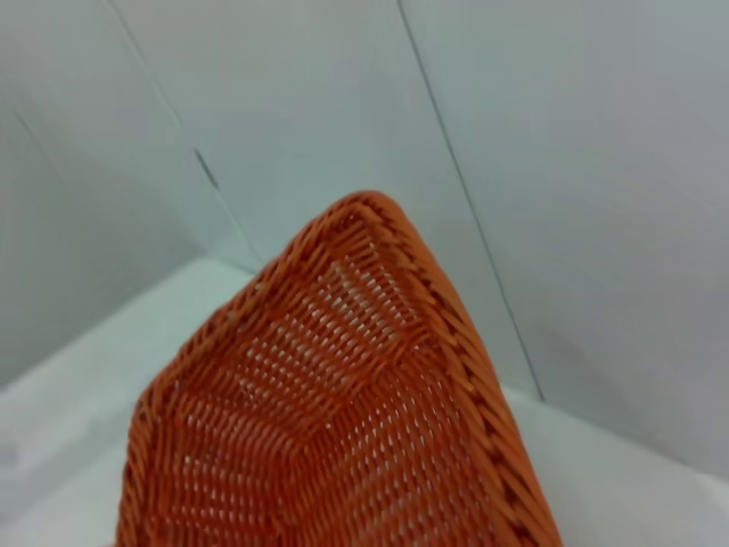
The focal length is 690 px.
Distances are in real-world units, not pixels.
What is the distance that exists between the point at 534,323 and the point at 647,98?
0.19 m

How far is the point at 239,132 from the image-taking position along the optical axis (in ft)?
2.00

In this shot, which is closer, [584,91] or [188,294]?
[584,91]

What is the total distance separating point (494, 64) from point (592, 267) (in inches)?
4.81

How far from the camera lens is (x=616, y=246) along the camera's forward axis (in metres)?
0.36

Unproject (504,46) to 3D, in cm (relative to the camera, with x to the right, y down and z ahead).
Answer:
(6.2, -10.8, 32.7)

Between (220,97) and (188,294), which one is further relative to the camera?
(188,294)

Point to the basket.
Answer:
(343, 421)

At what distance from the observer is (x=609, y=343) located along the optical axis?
1.323 ft

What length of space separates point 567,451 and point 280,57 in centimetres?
32.9

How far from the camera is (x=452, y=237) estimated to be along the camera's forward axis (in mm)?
460

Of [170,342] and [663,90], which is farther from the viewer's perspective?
[170,342]

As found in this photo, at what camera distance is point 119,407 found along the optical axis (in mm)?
712

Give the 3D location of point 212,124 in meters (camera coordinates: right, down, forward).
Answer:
(-0.148, -0.140, 0.643)

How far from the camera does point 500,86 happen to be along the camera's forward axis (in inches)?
13.53

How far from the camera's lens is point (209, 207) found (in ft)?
2.63

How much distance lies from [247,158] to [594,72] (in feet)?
1.30

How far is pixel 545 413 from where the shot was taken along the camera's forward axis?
49.3 cm
